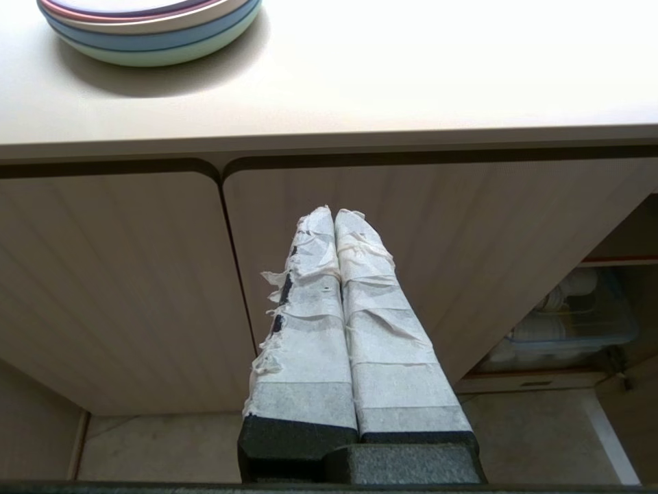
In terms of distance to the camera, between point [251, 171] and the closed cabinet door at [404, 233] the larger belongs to the closed cabinet door at [404, 233].
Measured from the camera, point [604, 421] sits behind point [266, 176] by 75 centimetres.
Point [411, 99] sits 38 centimetres from the camera.
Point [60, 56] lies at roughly 39 centimetres from the camera.
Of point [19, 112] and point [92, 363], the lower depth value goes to point [19, 112].
